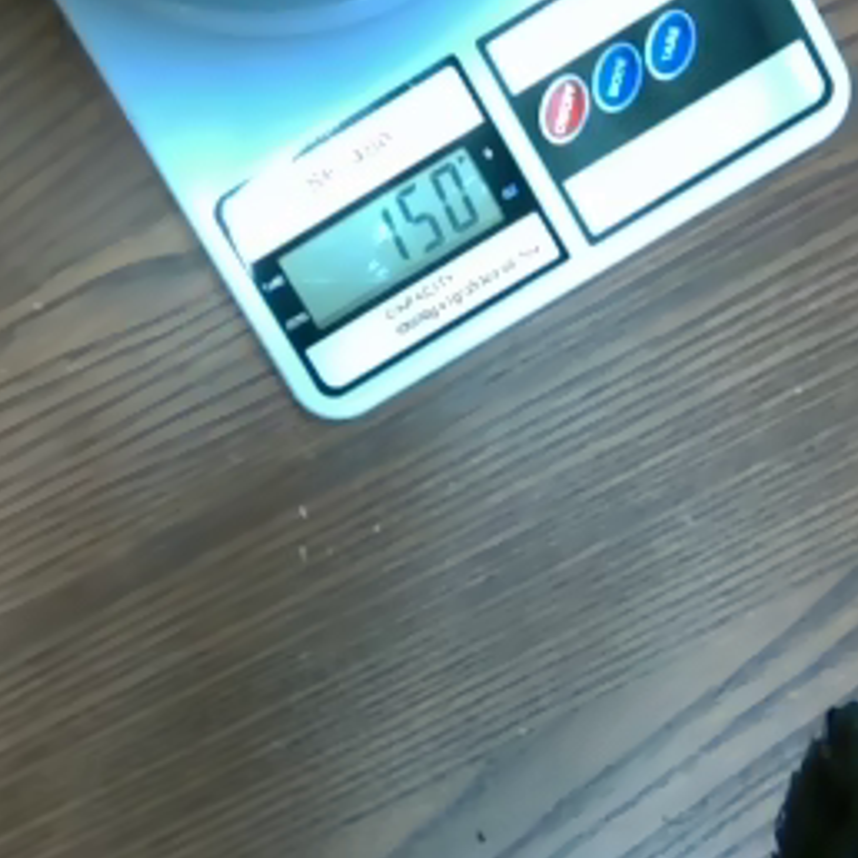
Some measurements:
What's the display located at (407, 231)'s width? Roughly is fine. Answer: 2 cm
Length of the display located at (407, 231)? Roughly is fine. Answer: 5 cm
